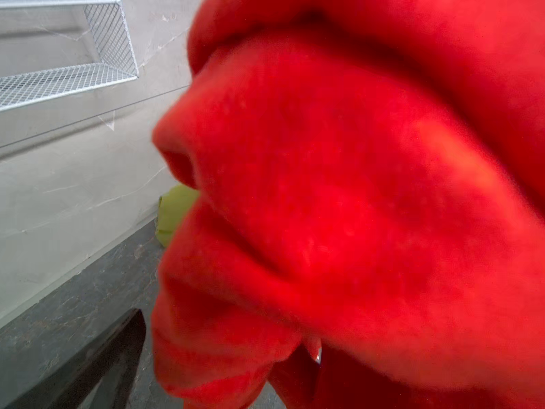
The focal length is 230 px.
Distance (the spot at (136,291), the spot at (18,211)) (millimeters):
219
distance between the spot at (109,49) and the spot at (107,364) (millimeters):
433
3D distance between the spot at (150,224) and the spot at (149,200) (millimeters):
65
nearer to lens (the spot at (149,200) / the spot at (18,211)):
spot at (18,211)
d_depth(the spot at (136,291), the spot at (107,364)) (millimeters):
314
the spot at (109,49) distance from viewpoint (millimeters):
334
